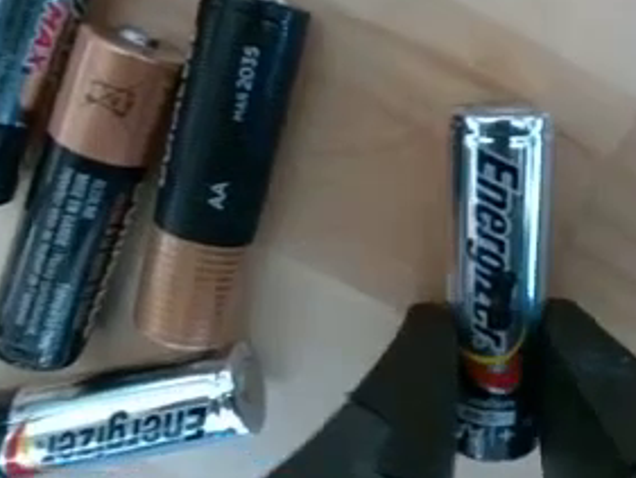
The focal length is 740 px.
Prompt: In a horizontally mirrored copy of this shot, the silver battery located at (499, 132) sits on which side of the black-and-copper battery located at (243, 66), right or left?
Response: left

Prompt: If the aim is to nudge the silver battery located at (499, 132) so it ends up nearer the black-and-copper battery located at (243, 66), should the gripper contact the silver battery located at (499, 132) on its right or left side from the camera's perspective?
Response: right

